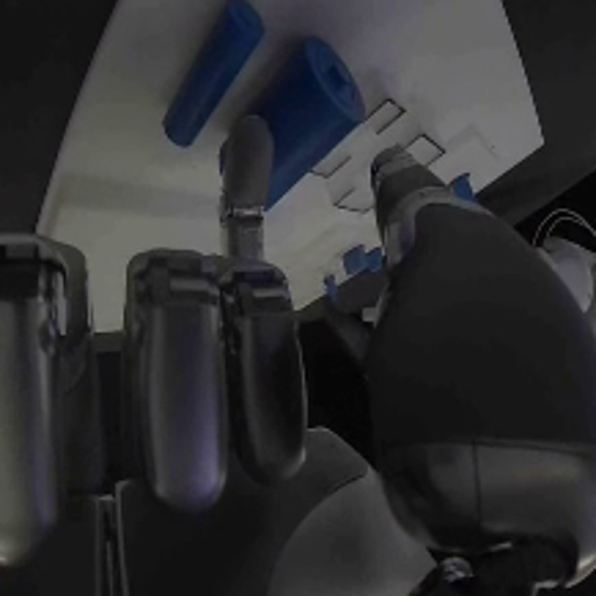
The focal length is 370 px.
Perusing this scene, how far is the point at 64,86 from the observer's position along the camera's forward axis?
0.362 feet

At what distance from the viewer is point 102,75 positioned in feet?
0.355

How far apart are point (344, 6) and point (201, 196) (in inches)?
4.43

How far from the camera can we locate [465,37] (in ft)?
0.500

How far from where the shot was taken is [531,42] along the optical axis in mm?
174

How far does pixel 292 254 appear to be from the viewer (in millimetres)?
323

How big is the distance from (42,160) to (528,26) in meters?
0.257

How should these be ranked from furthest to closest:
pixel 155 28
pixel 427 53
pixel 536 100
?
pixel 536 100 > pixel 427 53 > pixel 155 28

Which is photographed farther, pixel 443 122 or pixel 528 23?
pixel 443 122

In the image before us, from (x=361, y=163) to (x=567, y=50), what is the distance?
172mm

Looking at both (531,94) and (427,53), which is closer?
(427,53)

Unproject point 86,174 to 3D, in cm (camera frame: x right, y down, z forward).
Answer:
(-9.6, -4.1, 14.7)

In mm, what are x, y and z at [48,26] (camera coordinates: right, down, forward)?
(-81, -65, 88)

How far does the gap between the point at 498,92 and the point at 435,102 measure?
56 mm

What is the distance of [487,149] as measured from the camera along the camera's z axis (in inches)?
10.71

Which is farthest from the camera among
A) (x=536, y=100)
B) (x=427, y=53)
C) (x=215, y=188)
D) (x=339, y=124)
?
(x=536, y=100)

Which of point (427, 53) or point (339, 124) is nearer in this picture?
point (339, 124)

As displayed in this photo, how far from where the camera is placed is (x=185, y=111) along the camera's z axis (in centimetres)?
12.1

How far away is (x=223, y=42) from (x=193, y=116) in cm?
2.8

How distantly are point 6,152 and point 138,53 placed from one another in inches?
2.91

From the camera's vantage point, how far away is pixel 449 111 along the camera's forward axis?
20.9 centimetres

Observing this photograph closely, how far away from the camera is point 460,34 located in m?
0.150

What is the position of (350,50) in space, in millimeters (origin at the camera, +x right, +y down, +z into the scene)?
(22, -83, 140)
